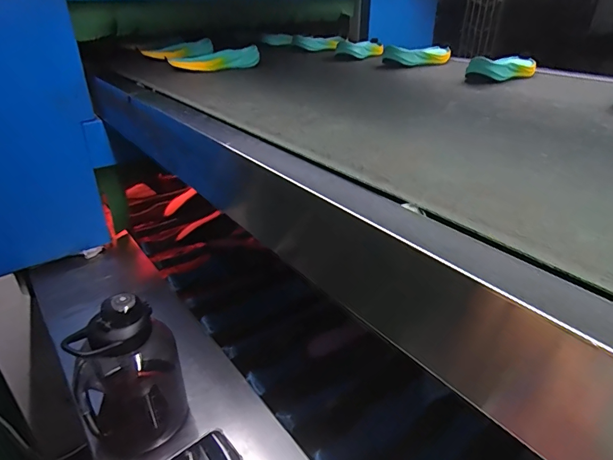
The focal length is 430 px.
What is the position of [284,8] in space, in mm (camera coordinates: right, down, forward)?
(-62, -643, 1233)

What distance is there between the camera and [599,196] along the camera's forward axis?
1.211 feet

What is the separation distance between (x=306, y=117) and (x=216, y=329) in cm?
51.9

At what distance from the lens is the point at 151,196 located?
1490mm

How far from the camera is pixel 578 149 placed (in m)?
0.472

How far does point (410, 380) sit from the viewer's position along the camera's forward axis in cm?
73.3

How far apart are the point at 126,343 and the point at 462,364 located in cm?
42.8

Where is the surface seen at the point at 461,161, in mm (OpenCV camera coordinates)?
(161, -72, 443)

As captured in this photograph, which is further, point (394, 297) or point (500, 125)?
point (394, 297)

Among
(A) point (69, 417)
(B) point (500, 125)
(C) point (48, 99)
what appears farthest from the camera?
(A) point (69, 417)

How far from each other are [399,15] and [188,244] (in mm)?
1014

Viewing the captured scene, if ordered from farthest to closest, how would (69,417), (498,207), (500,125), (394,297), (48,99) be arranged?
(69,417) > (48,99) > (394,297) > (500,125) > (498,207)

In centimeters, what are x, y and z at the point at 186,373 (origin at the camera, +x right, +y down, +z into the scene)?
(-19.9, 23.7, 70.4)

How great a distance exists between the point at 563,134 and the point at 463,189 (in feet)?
0.788

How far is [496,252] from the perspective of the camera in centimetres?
28.9

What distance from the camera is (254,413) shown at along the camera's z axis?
673 millimetres

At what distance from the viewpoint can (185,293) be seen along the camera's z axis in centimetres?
100.2

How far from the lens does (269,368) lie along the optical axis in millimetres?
809

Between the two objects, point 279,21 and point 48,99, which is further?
point 279,21

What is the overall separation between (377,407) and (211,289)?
491 mm

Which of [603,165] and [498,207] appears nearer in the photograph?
[498,207]

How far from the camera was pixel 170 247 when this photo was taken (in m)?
1.200

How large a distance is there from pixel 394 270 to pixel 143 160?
704mm
